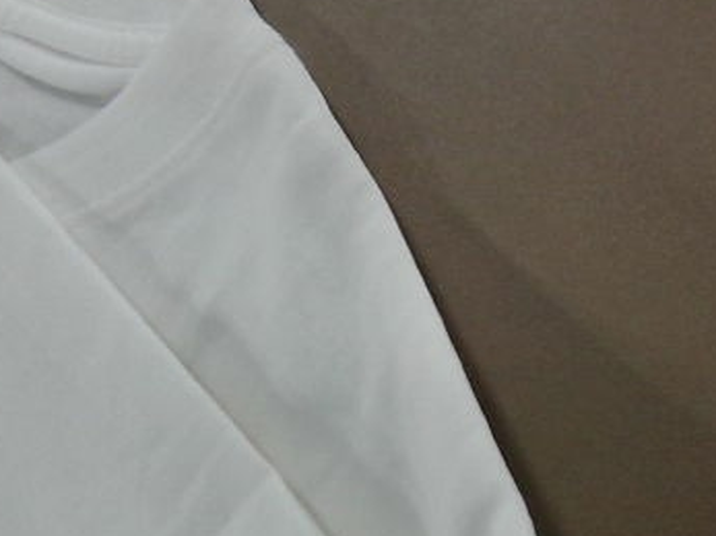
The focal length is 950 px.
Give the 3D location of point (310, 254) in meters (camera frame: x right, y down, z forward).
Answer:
(-0.010, -0.003, 0.216)

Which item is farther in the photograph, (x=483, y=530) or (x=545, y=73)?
(x=545, y=73)

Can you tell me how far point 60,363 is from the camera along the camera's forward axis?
0.235 m

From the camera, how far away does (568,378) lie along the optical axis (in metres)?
0.192

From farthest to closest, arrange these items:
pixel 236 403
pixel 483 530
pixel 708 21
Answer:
pixel 236 403 → pixel 708 21 → pixel 483 530

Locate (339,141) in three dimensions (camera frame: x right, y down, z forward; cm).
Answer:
(-0.4, -2.9, 21.9)

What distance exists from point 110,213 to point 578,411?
12.2 centimetres

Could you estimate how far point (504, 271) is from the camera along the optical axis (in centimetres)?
20.1

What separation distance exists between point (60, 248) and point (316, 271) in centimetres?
6.8

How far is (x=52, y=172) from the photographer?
247 mm

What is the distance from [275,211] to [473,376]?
0.060m

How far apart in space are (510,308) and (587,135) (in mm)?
40

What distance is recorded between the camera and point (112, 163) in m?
0.240

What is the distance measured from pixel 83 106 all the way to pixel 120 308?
0.171ft

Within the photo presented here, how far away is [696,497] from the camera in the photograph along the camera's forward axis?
178 mm

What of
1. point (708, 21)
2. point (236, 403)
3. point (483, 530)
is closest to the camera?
point (483, 530)

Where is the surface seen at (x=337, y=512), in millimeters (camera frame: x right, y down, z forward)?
(-4, 52, 201)

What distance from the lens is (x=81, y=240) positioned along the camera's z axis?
0.240 m

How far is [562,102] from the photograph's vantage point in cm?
20.3

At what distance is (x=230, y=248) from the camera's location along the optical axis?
0.736 ft

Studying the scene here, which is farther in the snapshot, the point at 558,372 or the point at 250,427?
the point at 250,427

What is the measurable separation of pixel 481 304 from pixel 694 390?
47 mm

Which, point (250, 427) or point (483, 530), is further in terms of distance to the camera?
point (250, 427)
